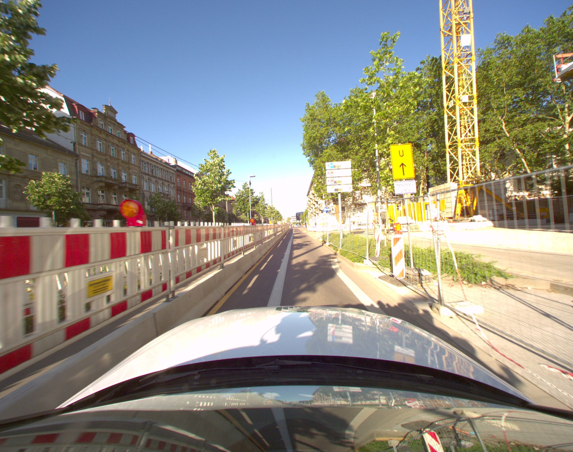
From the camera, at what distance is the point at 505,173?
34696 mm

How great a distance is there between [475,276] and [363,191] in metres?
37.8

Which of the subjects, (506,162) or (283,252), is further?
(506,162)

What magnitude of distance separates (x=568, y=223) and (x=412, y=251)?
71.9 ft

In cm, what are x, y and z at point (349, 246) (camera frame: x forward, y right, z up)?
(983, 289, -95)

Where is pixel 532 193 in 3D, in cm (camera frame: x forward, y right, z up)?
(3829, 4500, 578)

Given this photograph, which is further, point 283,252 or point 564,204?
point 564,204

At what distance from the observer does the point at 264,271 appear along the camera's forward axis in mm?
7129

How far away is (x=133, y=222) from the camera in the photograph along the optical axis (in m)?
39.8

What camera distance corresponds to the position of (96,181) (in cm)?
3201

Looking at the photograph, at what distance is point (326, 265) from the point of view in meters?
8.04

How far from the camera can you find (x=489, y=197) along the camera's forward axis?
22.2m

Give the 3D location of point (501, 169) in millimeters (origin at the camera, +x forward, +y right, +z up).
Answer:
(39490, 40370, 10544)

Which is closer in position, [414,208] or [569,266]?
[569,266]

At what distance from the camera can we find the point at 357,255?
789 centimetres

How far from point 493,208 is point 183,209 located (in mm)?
59503

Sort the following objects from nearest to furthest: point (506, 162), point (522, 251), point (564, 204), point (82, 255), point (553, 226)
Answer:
point (82, 255)
point (522, 251)
point (553, 226)
point (564, 204)
point (506, 162)

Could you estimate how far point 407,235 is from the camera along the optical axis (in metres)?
18.0

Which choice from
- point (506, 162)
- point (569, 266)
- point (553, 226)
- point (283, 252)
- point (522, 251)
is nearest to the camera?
point (569, 266)

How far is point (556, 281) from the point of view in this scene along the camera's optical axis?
4099mm

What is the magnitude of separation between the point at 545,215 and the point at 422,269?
2611 cm

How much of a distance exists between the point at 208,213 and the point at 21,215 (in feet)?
130

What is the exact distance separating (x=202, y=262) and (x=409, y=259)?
573 cm
